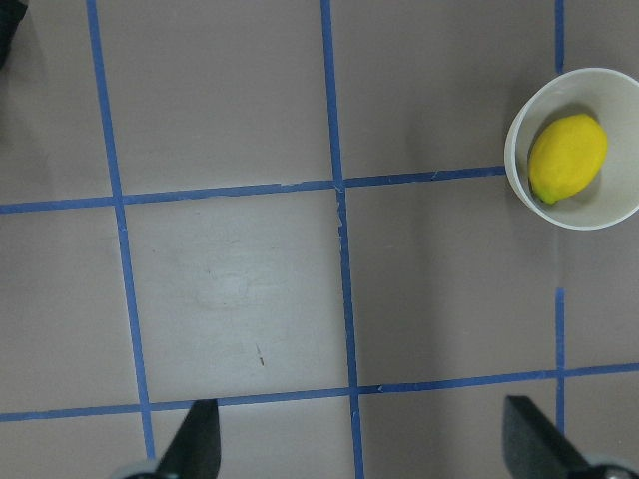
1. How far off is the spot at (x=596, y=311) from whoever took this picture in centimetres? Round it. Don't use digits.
fifty-three centimetres
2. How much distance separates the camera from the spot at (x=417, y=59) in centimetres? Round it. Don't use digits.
forty-eight centimetres
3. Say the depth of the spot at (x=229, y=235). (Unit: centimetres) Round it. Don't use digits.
fifty-one centimetres
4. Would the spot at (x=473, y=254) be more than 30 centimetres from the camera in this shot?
yes
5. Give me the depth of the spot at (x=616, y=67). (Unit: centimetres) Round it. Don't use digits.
forty-nine centimetres
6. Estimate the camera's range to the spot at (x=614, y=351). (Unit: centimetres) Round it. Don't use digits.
fifty-three centimetres
